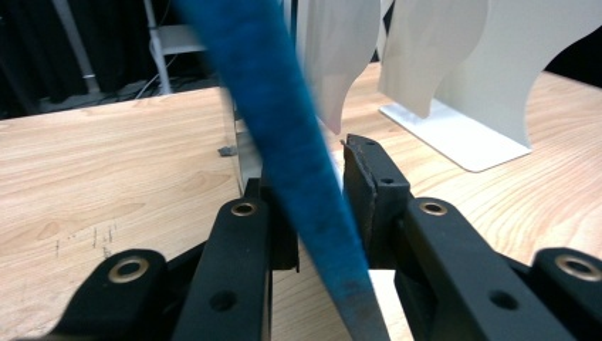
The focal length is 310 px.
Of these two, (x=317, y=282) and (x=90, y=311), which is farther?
(x=317, y=282)

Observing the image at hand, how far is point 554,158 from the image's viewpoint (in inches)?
11.62

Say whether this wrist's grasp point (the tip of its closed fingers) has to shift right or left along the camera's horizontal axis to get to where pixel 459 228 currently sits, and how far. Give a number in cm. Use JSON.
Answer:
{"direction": "right", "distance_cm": 3.2}

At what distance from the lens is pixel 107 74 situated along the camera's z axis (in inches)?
71.30

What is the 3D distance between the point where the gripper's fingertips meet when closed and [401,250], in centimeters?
4.3

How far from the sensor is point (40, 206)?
0.21m

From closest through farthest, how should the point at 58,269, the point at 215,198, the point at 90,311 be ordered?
the point at 90,311
the point at 58,269
the point at 215,198

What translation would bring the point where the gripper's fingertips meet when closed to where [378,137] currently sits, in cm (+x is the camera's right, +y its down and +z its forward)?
(7.4, -3.0, 20.7)

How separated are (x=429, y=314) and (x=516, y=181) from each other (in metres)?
0.26

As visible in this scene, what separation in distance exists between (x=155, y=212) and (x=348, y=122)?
0.693 ft

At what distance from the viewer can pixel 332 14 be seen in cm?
25.0

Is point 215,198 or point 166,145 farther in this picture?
point 166,145

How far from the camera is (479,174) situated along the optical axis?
269 mm

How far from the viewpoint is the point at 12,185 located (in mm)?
231

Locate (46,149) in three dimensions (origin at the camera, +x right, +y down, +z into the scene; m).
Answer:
(-0.224, -0.018, 0.269)

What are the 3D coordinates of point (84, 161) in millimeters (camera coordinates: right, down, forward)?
(-183, -8, 258)

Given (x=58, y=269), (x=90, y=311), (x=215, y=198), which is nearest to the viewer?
(x=90, y=311)

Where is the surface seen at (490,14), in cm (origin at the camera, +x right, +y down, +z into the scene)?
(18.8, -15.5, 30.3)

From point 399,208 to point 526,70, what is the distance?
294mm

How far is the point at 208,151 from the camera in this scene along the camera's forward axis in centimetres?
28.0

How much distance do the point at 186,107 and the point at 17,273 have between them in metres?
0.22

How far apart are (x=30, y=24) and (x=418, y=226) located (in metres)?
2.18

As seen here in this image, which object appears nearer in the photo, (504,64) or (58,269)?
(58,269)

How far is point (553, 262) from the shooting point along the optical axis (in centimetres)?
6.1

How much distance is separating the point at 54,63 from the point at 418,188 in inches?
84.60

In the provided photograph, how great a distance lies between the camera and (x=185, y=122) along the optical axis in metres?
0.32

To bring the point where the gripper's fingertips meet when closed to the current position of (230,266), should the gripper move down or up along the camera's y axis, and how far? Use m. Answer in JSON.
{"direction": "down", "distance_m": 0.023}
